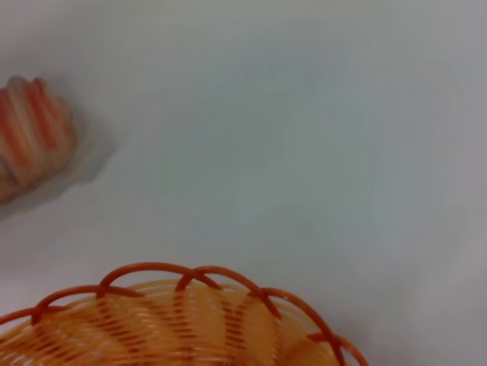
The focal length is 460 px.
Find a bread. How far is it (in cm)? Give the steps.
Position in the image: (30, 133)
Opposite edges: (38, 78), (38, 184)
Apparent span = 184 − 78 = 106 px
Real span ≈ 6.1 cm
Depth = focal length × real span / apparent span = 460 × 6.1 / 106 = 26.5 cm
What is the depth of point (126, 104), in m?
0.289
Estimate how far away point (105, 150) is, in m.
0.276
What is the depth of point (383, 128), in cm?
26.2
